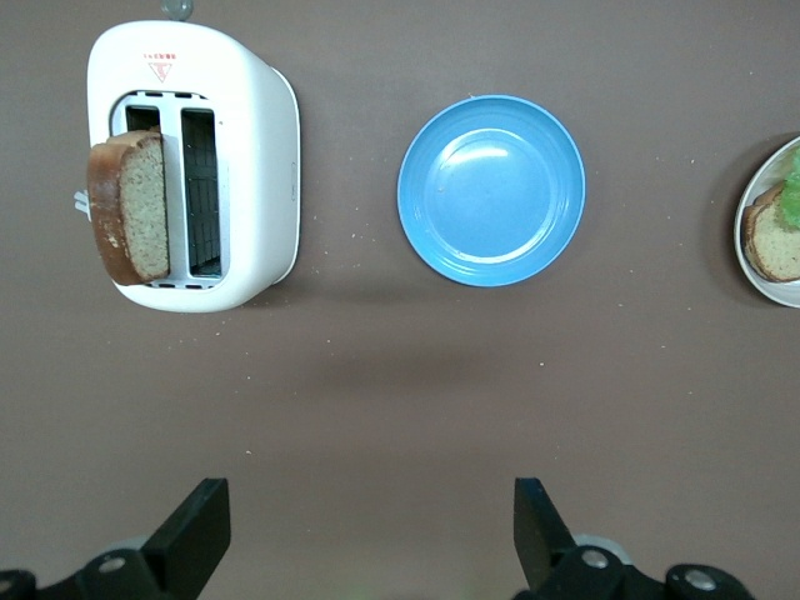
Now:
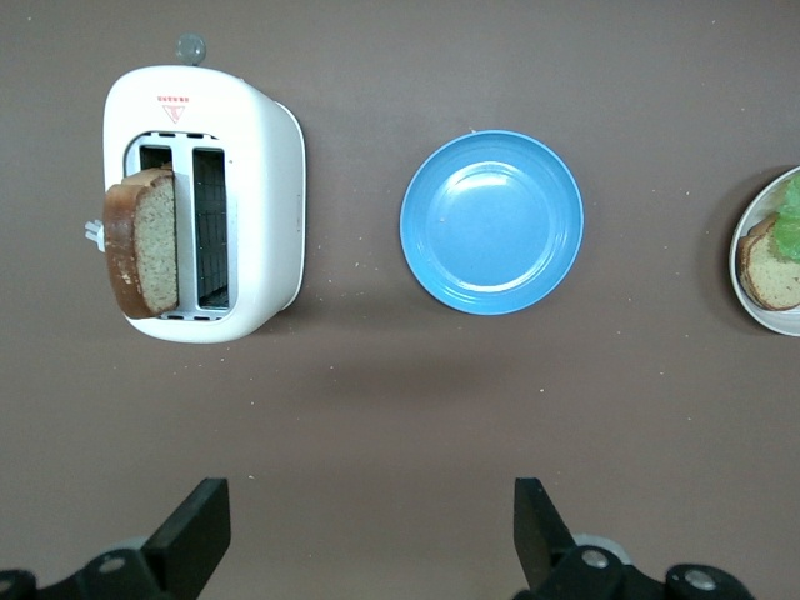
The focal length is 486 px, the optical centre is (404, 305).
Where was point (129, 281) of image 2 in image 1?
[116, 245]
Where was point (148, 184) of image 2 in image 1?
[134, 144]
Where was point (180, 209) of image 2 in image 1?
[169, 173]
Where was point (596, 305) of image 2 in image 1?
[598, 277]
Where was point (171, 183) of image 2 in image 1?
[159, 145]
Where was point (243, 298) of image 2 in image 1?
[235, 266]
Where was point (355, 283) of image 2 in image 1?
[352, 254]
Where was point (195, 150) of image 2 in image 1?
[184, 111]
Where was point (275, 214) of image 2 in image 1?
[268, 179]
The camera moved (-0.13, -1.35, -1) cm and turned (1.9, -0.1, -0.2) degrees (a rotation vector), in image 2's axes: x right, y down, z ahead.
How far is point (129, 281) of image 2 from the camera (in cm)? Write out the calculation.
Match in image 1: (116, 245)
Lens distortion: small
Without the rotation = (116, 245) rotated by (-1.9, 0.1, 0.2) degrees = (118, 260)
Shift in y = 260 - 281 = -21 px
Pixels from centre = 260 - 305 = -45 px
Depth = (focal length * move down - pixels from centre * move ahead) / shift = (486 * (-1.35) - (-45) * (-1)) / (-21) = (-656.1 - 45) / (-21) = -701.1 / (-21) = 33.4 cm
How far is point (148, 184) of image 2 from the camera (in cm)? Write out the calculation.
Match in image 1: (134, 144)
Lens distortion: small
Without the rotation = (134, 144) rotated by (-1.9, 0.1, 0.2) degrees = (138, 161)
Shift in y = 161 - 184 = -23 px
Pixels from centre = 161 - 305 = -144 px
Depth = (focal length * move down - pixels from centre * move ahead) / shift = (486 * (-1.35) - (-144) * (-1)) / (-23) = (-656.1 - 144) / (-23) = -800.1 / (-23) = 34.8 cm
